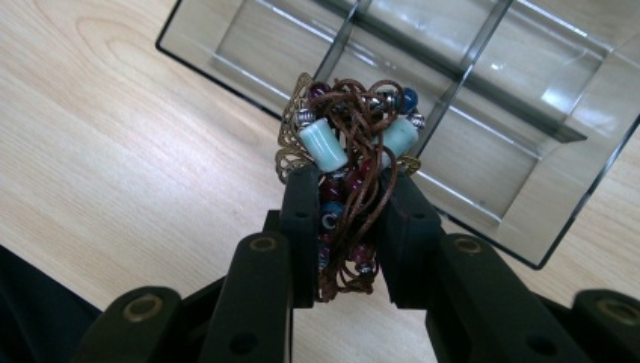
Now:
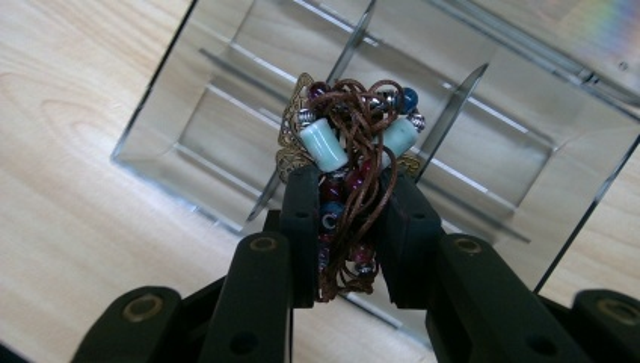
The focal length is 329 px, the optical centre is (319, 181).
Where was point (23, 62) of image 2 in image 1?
out of view
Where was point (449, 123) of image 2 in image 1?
[492, 27]
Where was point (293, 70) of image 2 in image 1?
out of view
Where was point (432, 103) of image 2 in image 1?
[474, 8]
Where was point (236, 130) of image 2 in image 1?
[273, 42]
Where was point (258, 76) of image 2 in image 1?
out of view
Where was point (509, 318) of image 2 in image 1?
on the gripper
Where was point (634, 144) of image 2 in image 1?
out of view
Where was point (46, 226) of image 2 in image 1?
[80, 146]
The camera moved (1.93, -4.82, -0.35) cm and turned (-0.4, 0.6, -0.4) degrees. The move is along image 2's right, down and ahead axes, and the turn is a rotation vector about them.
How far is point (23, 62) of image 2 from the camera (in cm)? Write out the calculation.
Match in image 1: out of view, so can't triangulate
Estimated depth ≈ 18.4 cm
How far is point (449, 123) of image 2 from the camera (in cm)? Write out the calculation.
Match in image 1: (492, 27)
Lens distortion: small
Corrected for the turn = (492, 27) rotated by (0.4, -0.6, 0.4) degrees = (489, 26)
Shift in y = 26 - 123 = -97 px
Pixels from centre = 26 - 181 = -155 px
Depth = (focal length × move down - pixels from centre × move ahead) / shift = (329 × (-4.82) - (-155) × (-0.35)) / (-97) = (-1585.78 - 54.25) / (-97) = -1640.03 / (-97) = 16.9 cm
